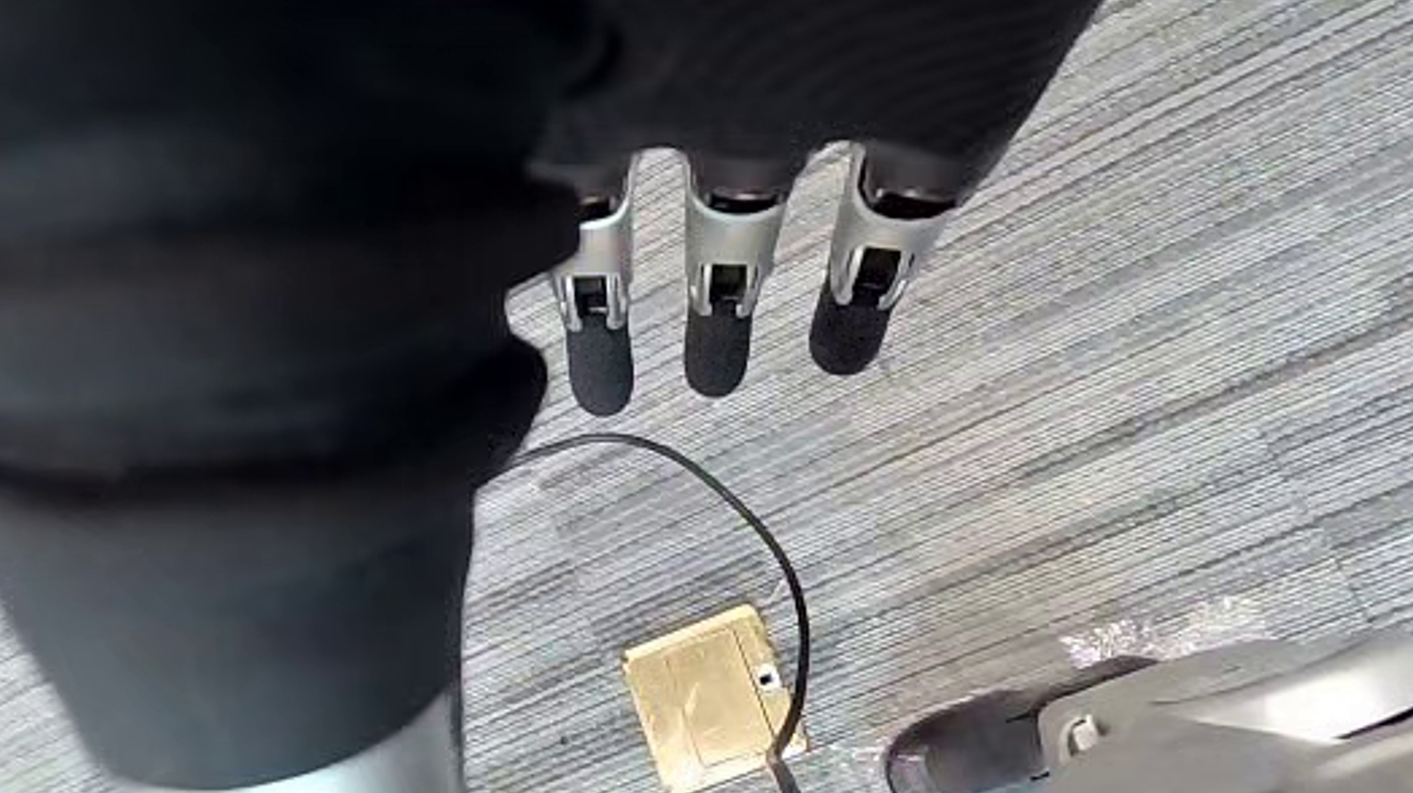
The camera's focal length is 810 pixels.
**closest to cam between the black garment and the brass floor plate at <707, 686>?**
the black garment

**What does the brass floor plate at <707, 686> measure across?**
approx. 110 mm

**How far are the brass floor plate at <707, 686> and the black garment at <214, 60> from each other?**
approx. 590 mm

